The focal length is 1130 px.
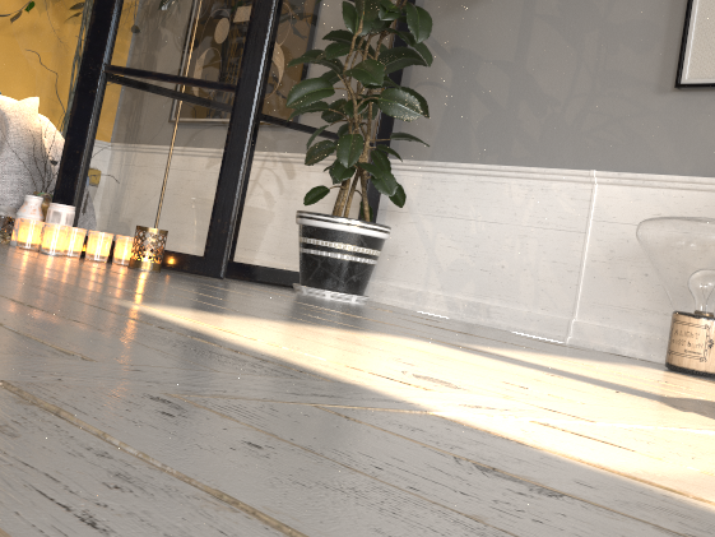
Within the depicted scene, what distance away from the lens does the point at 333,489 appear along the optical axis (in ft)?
2.45

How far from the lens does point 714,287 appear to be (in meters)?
3.04

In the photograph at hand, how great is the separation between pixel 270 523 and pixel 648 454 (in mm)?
672

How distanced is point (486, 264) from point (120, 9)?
1.62 metres

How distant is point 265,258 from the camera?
449 centimetres

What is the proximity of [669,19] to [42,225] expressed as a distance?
2.19 m

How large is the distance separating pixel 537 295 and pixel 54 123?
12.1ft

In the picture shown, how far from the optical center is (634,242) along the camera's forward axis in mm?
3706

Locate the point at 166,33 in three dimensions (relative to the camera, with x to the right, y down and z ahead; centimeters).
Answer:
(-67, -82, 391)

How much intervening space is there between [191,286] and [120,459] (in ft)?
8.17

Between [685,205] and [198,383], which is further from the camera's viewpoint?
[685,205]

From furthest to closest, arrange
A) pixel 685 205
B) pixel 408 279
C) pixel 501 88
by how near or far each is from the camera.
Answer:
pixel 408 279
pixel 501 88
pixel 685 205

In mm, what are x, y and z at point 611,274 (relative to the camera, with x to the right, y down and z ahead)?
(850, 21, 3764)

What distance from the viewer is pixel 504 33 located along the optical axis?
4.32m

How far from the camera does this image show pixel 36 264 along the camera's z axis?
291 cm

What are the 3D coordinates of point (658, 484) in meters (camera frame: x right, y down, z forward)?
(0.27, 0.19, 1.01)

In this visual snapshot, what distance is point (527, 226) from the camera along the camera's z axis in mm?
4096

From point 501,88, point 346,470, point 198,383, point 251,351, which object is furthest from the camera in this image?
point 501,88

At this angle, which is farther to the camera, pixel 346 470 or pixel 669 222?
pixel 669 222

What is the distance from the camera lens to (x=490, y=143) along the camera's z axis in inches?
170

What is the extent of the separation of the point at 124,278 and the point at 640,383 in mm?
1365

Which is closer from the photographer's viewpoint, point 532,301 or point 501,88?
point 532,301

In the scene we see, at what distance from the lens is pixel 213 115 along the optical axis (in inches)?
153
